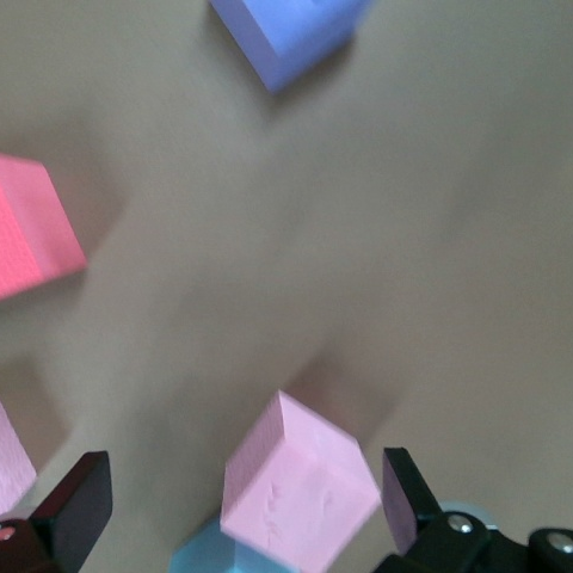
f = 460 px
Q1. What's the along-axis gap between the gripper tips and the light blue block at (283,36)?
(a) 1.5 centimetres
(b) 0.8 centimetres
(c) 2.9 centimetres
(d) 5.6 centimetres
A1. (d) 5.6 centimetres

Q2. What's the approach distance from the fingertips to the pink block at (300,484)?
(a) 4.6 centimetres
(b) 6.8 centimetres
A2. (b) 6.8 centimetres

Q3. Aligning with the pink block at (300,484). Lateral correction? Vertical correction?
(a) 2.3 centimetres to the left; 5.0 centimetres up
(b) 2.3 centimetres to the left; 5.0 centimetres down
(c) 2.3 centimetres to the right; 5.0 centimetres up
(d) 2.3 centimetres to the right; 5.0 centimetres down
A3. (d) 2.3 centimetres to the right; 5.0 centimetres down

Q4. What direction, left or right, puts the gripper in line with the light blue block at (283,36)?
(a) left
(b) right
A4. (b) right

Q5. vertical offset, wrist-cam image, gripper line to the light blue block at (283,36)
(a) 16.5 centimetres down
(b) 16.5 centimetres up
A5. (b) 16.5 centimetres up

